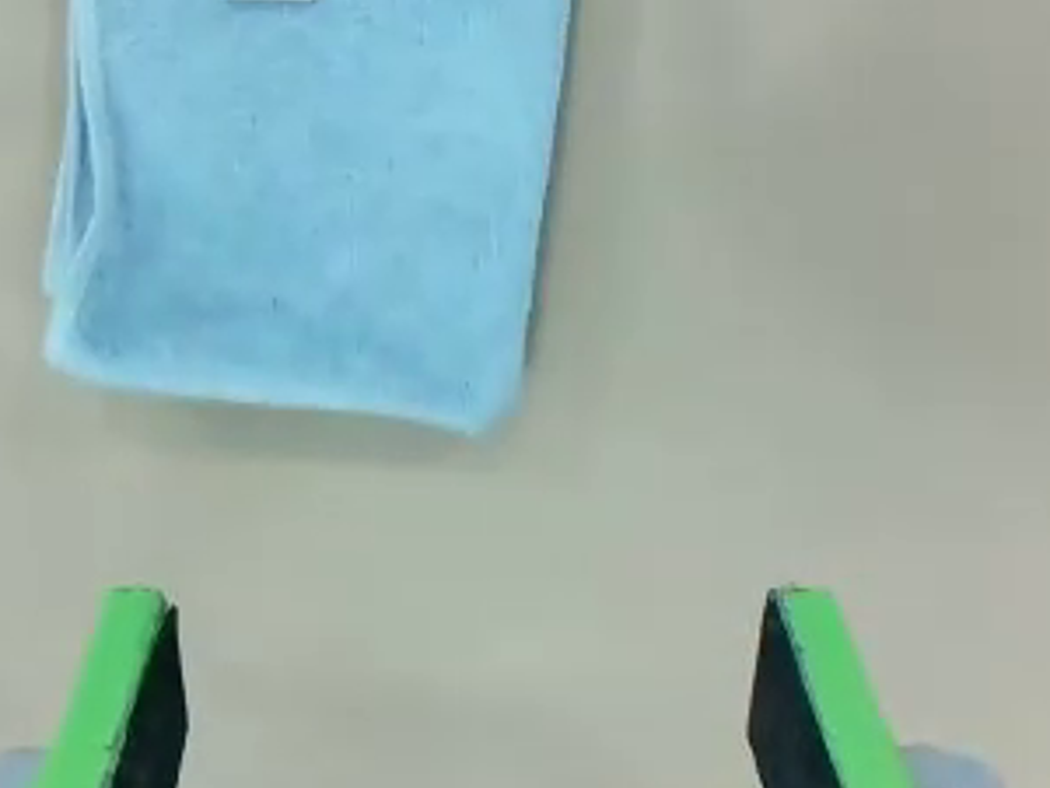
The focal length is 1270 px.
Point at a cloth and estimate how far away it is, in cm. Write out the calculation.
Location: (302, 183)
Edge pixels: (71, 106), (549, 144)
Span in pixels = √((549 - 71)² + (144 - 106)²) = 480 px
Physical span ≈ 16.7 cm
Depth = focal length × physical span / span in pixels = 1270 × 16.7 / 480 = 44.2 cm
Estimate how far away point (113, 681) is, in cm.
12.0
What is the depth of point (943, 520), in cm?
42.2
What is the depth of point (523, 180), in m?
0.41
